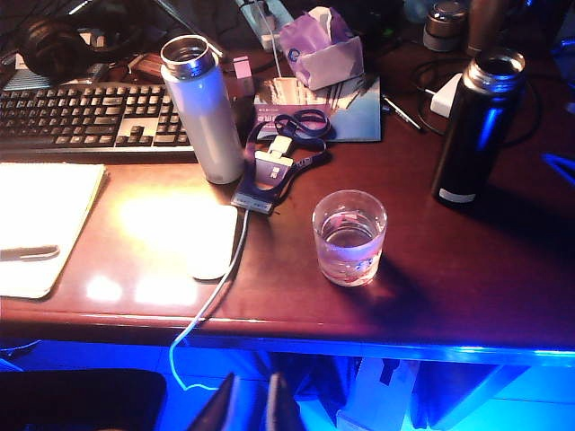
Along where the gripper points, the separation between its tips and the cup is 334 millimeters.
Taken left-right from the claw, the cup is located 69 millimeters to the right.
